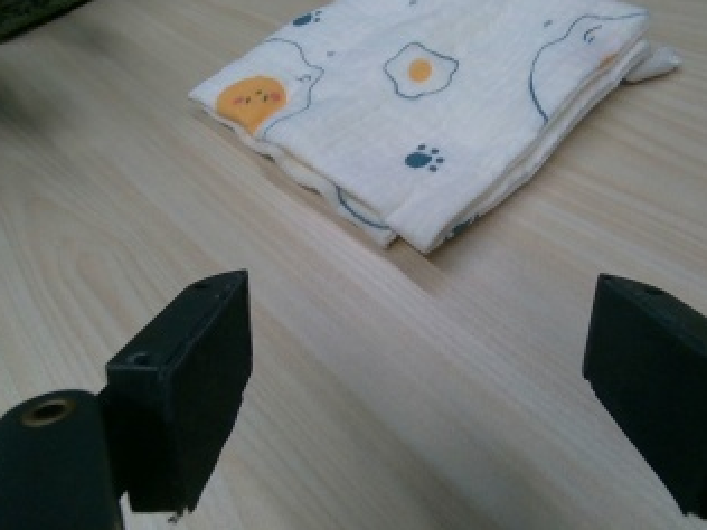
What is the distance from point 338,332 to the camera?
0.521 ft

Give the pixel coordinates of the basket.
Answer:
[21,14]

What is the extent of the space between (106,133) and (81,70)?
0.067 m

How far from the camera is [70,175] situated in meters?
0.228

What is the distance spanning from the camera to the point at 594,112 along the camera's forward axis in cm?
19.4

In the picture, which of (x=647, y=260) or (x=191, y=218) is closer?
(x=647, y=260)

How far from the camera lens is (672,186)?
0.168 m

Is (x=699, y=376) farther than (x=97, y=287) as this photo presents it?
No

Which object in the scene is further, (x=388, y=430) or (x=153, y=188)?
(x=153, y=188)

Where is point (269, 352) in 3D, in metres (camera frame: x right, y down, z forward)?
(-0.027, 0.028, 0.159)

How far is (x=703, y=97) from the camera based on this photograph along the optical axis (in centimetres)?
18.9

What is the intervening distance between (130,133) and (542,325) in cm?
20.7

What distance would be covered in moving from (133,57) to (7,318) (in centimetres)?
16.6

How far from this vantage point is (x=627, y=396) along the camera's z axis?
3.27 inches

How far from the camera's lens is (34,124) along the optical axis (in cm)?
25.6

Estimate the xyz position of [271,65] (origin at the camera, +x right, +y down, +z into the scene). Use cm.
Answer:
(-3.8, -9.3, 22.8)

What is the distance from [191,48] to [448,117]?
0.166 meters

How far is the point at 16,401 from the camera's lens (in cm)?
16.5
